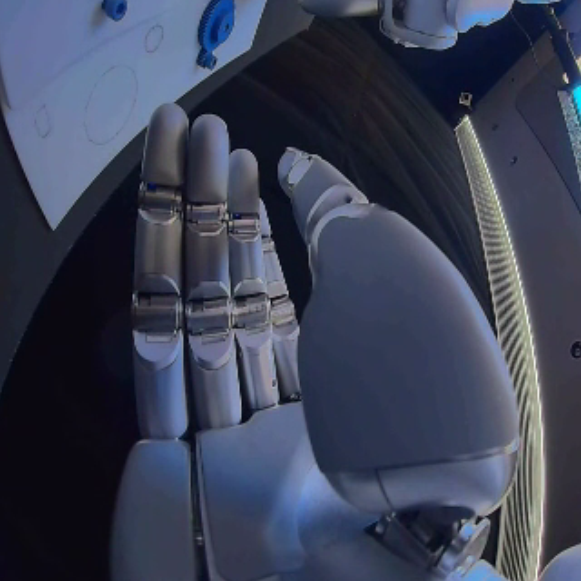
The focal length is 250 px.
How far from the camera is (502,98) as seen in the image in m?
1.873

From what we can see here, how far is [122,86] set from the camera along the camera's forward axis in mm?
159

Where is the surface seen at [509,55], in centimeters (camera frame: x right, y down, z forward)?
(270.1, -232.3, 165.4)

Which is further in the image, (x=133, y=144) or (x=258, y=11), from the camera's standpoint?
(x=258, y=11)

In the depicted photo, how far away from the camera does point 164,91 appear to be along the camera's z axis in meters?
0.222

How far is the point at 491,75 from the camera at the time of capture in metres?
1.916

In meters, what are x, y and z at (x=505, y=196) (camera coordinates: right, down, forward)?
(1.998, -0.660, 1.644)

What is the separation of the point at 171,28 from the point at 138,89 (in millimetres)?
58

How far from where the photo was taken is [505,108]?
1.816 m

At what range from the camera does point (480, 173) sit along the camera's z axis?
1.908m

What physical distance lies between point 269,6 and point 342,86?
98.7 centimetres

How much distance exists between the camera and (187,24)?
7.19 inches

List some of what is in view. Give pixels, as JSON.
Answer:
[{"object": "bright light strip", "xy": [502, 313]}, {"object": "palm", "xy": [253, 349]}]

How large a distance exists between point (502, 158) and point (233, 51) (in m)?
2.840

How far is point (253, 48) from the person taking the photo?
0.386 meters

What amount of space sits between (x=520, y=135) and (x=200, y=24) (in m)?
3.022

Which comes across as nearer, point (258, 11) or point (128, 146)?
point (128, 146)
